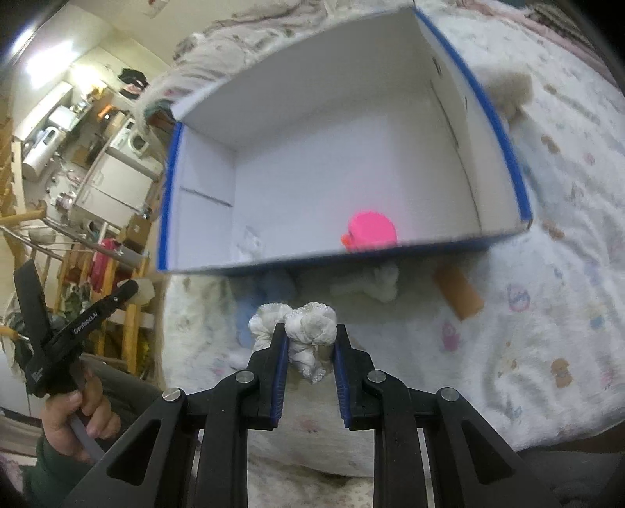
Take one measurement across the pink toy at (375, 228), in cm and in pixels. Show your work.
Actual size ~ 4.8 cm
Opposite edges: (345, 232), (395, 227)
Size in the image = sqrt((395 - 345)**2 + (232 - 227)**2) = 50 px
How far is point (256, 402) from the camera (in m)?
0.07
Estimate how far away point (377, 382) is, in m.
0.07
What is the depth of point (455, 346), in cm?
17.0
